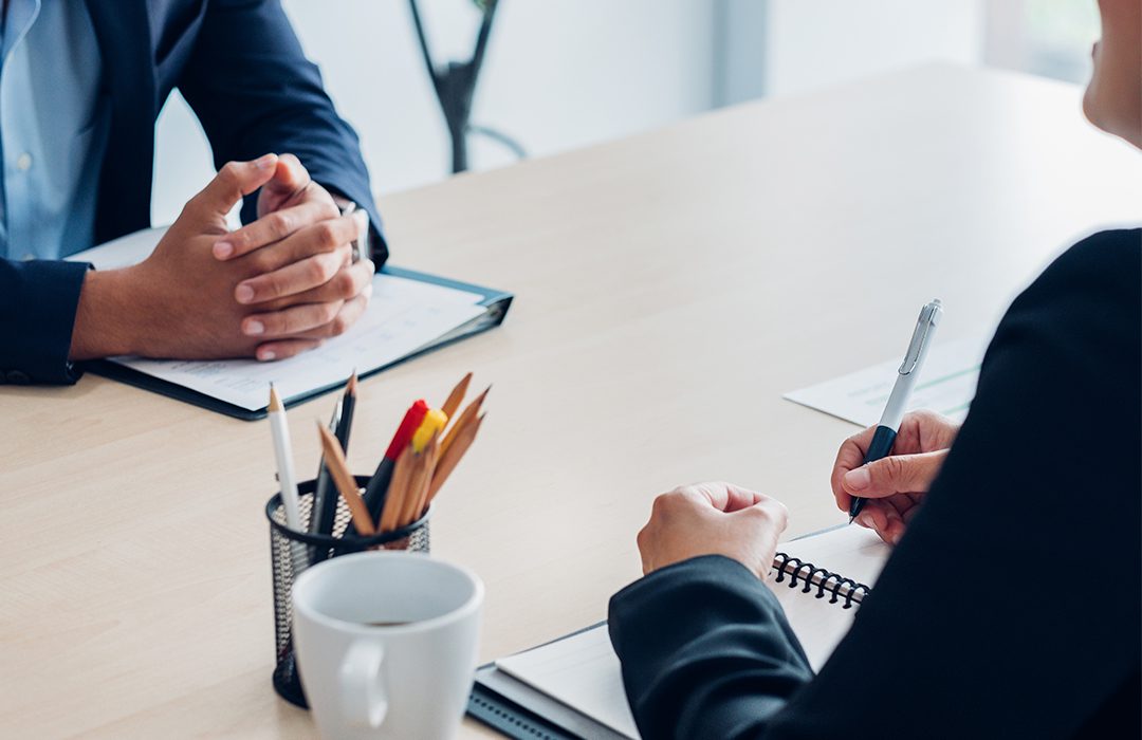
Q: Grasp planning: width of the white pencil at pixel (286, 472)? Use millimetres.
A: 6 mm
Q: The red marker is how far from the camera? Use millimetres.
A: 1029 mm
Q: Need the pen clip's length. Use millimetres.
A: 46 mm
